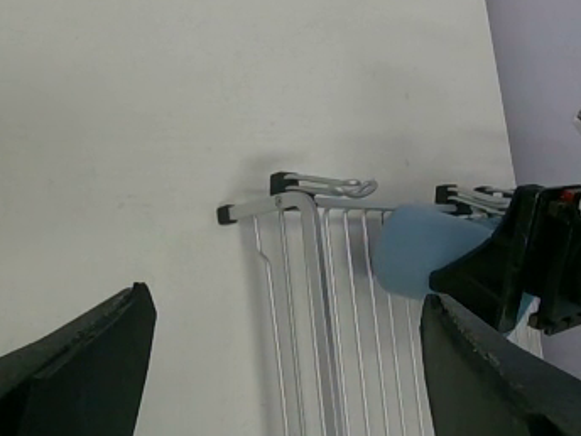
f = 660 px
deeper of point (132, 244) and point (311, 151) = point (311, 151)
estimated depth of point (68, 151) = 43.4 cm
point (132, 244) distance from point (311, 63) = 25.5 cm
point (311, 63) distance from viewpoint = 60.8 cm
